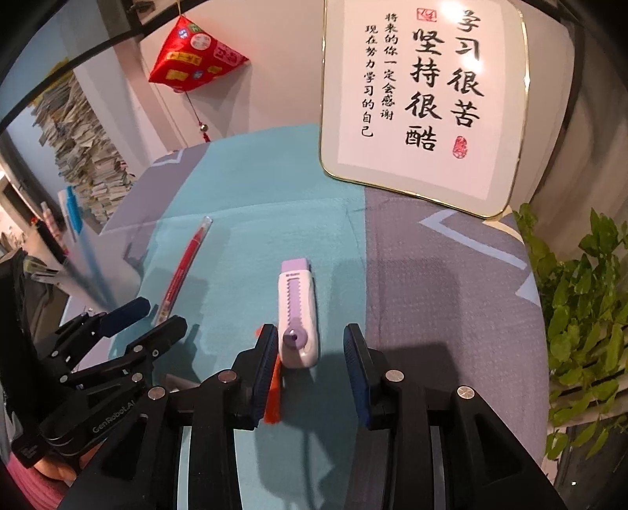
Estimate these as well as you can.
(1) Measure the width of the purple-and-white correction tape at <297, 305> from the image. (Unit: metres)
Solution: 0.024 m
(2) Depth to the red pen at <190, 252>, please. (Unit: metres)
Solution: 0.215 m
